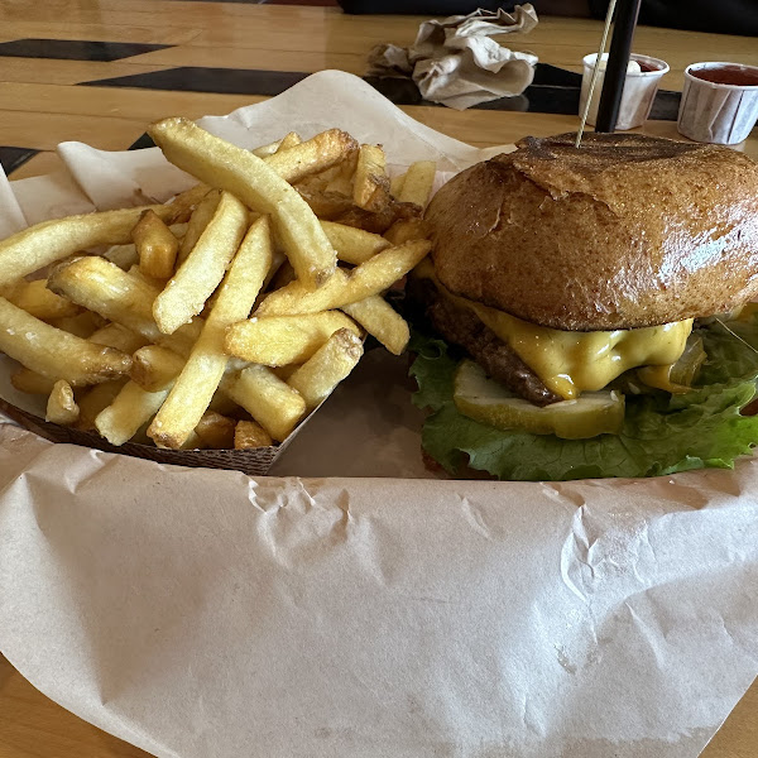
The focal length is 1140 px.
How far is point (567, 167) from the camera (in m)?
0.321
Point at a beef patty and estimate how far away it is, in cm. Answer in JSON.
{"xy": [480, 344], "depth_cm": 34.0}
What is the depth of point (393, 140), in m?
0.454
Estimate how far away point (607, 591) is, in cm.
27.7
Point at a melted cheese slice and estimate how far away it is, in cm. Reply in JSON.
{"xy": [579, 348], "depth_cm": 32.4}
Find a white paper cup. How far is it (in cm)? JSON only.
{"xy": [632, 90], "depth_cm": 52.2}
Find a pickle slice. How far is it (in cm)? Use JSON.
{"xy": [532, 416], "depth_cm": 32.9}
